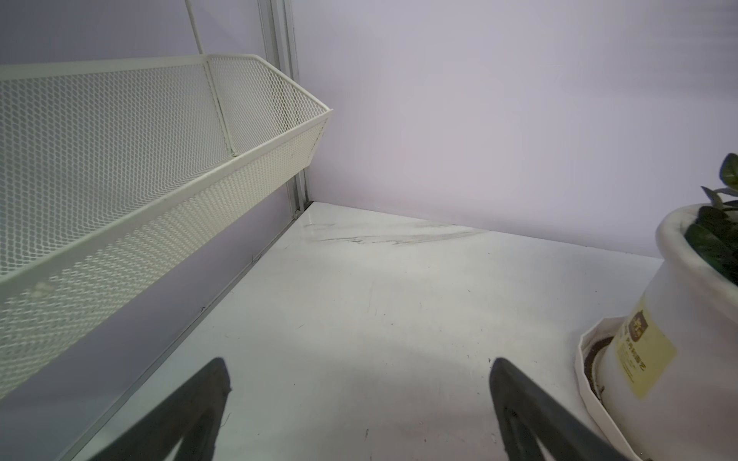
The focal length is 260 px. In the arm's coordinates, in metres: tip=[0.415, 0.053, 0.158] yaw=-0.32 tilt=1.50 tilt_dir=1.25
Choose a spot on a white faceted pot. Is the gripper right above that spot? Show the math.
White faceted pot: pixel (667, 367)
Spot straight below the gripper: below the picture
Gap right in the picture ≈ 0.181 m
Gap up in the picture ≈ 0.036 m
Picture right, in the arm's axes = (cos(yaw), sin(yaw)) = (cos(-0.32), sin(-0.32)) = (0.949, -0.315)
Picture up, in the arm's axes = (-sin(yaw), cos(yaw)) = (0.315, 0.949)
Move = gap right × picture right + gap up × picture up = 0.181 × (0.949, -0.315) + 0.036 × (0.315, 0.949) = (0.183, -0.023) m
Target = tip + move = (0.415, 0.053) + (0.183, -0.023) = (0.598, 0.030) m
Length of the move = √(0.183² + (-0.023)²) = 0.184 m
Lined up (within 0.02 m)? 0.184 ≥ 0.02, so no
